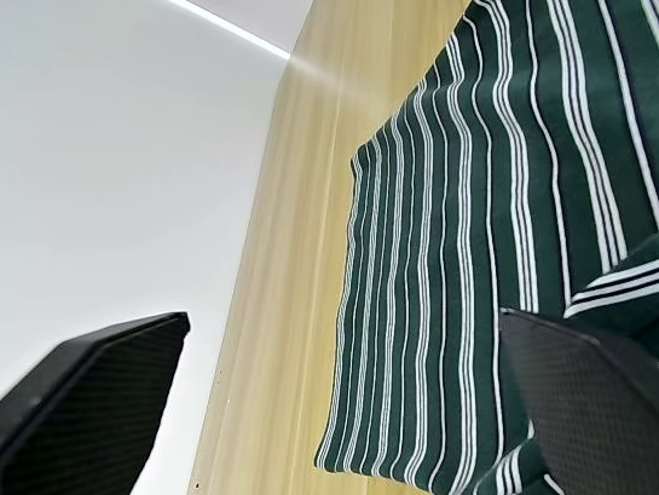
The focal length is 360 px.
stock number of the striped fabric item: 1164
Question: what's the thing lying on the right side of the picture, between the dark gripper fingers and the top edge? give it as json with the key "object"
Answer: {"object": "striped cloth"}

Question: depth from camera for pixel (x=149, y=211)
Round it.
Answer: Somewhere near 70 centimeters.

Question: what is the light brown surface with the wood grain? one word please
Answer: table

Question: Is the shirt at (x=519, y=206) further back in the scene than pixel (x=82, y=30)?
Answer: No

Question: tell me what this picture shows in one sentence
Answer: a robot gripper's two dark fingers are held over a dark green fabric item with white stripes, lying on a light wood-look surface beside a plain white area.

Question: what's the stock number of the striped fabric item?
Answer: its stock number is 1164.

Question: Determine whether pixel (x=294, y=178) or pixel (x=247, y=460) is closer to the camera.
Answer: Pixel (x=247, y=460) sits closer.

